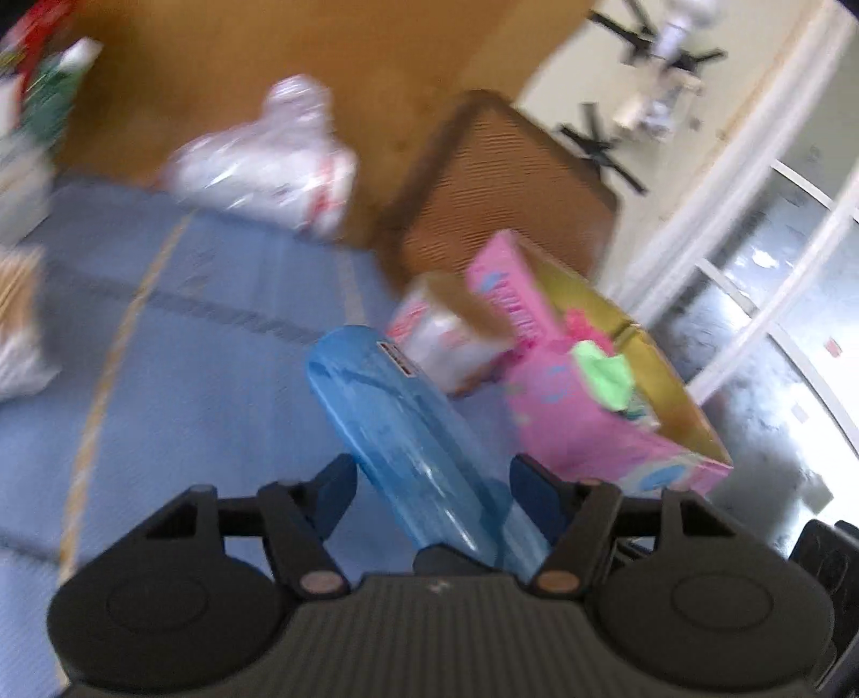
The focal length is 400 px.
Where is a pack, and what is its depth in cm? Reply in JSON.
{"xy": [398, 419], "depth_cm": 14.5}
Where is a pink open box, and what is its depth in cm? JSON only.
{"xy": [591, 430], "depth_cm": 24.5}
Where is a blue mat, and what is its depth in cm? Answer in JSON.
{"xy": [188, 349], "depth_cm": 18.3}
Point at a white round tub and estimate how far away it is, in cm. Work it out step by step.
Position in the image: (446, 339)
Opposite edges: (407, 288), (491, 369)
Apparent size = sqrt((491 - 407)**2 + (369 - 288)**2) = 117 px
Physical size ~ 8.1 cm
Depth = focal length * physical size / apparent size = 400 * 8.1 / 117 = 27.7 cm
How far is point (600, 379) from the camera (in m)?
0.355
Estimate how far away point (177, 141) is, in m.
0.297
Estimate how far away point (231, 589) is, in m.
0.052
